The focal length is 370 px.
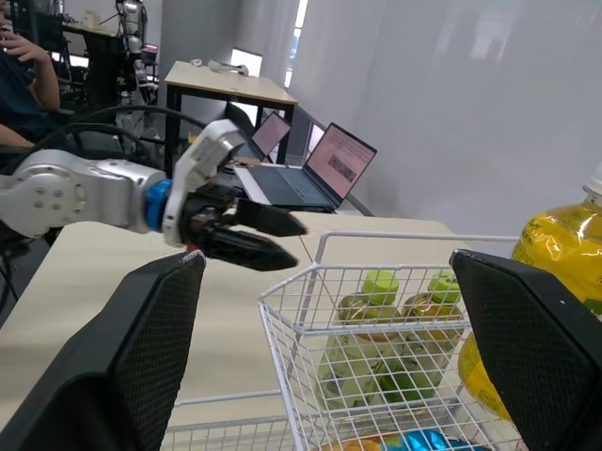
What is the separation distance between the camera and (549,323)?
6.6 cm

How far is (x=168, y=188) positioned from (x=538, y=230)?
0.899ft

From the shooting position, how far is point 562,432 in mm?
63

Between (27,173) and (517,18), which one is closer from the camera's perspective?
(27,173)

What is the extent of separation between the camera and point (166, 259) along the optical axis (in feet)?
0.286

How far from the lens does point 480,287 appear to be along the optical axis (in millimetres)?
90

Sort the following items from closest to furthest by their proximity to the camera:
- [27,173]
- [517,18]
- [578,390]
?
[578,390], [27,173], [517,18]

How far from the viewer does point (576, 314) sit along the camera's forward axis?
0.065 metres

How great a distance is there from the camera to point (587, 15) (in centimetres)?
67.2

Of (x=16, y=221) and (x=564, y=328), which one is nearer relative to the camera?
(x=564, y=328)

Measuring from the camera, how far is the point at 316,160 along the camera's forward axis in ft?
4.185

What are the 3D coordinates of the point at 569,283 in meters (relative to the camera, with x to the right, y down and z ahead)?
(0.125, 0.026, 0.171)

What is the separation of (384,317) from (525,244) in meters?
0.156

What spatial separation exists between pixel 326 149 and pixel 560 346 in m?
1.223

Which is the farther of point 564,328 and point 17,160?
point 17,160

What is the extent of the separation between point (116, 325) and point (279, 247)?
0.787 feet

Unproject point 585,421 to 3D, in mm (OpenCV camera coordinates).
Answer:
(47, 33, 61)

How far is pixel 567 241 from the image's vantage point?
172 millimetres

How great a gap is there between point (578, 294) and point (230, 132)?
24.6cm

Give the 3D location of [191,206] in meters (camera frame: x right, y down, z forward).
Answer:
(-0.094, -0.017, 0.308)

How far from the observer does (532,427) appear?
7.0 cm

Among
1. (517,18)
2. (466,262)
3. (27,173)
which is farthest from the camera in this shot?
(517,18)

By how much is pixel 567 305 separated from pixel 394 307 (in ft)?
0.870
